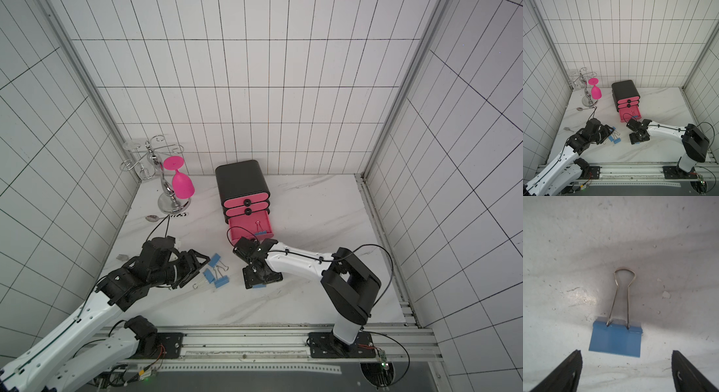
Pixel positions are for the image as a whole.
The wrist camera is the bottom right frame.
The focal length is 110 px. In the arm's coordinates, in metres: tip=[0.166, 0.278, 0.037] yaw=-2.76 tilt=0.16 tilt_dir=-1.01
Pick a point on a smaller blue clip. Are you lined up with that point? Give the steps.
Smaller blue clip: at (615, 340)
Going straight down, the gripper lands at: (628, 344)
Offset right in the image ≈ -0.012 m
Offset up in the image ≈ 0.004 m
Image right, in the arm's axes = (cos(yaw), sin(yaw)) = (cos(-2.76), sin(-2.76)) = (-0.928, -0.372)
Image up, in the arm's axes = (-sin(yaw), cos(yaw)) = (0.372, -0.928)
Move = offset right * image right + offset up * image up = -0.012 * (-0.928, -0.372) + 0.004 * (0.372, -0.928) = (0.013, 0.001) m
Goal = tip + move = (0.166, 0.278) + (0.013, 0.001) = (0.179, 0.279) m
Length of the move = sqrt(0.013^2 + 0.001^2) = 0.013 m
Lined up (within 0.02 m)? 0.013 < 0.02, so yes
